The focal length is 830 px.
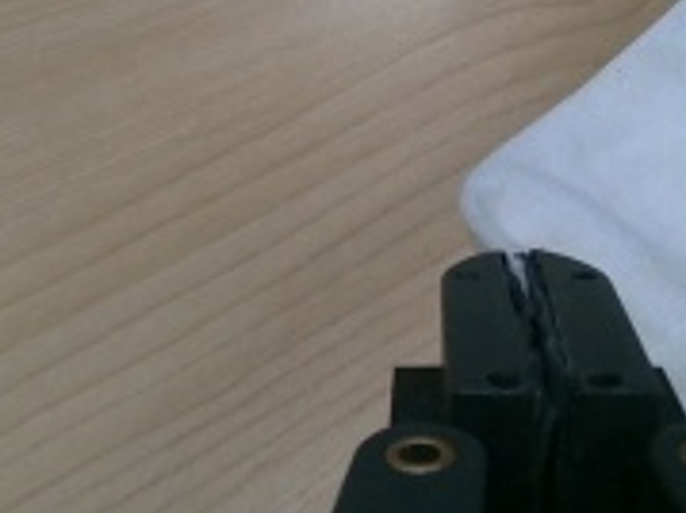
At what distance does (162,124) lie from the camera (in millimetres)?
212

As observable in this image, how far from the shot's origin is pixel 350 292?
0.179 metres

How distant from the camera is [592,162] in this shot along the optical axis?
5.81 inches

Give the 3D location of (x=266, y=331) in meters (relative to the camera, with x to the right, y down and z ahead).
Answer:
(-0.015, 0.016, 0.175)

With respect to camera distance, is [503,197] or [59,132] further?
[59,132]

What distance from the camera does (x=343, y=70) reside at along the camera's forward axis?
217 millimetres

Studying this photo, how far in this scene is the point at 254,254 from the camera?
187 millimetres

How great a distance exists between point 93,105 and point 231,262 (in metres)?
0.063

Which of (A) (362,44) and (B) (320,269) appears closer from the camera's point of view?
(B) (320,269)

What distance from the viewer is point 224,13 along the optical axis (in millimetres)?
234

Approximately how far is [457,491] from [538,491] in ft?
0.052

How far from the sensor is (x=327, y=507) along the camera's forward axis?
15.3 centimetres

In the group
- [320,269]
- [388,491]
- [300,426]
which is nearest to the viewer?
[388,491]

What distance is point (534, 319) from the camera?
93 millimetres

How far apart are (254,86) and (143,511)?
11.0 centimetres

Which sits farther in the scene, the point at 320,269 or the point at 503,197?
the point at 320,269

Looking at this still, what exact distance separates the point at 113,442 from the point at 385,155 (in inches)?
3.48

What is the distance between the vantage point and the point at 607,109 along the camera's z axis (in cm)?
15.4

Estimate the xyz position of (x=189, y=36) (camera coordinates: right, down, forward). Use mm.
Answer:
(-40, -59, 229)

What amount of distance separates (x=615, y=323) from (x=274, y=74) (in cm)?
15.1

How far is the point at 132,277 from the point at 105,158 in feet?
0.120

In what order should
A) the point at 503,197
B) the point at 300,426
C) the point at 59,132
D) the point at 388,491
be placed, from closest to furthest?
the point at 388,491 < the point at 503,197 < the point at 300,426 < the point at 59,132

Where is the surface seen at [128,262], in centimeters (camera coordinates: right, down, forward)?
(-4.7, 0.1, 18.9)
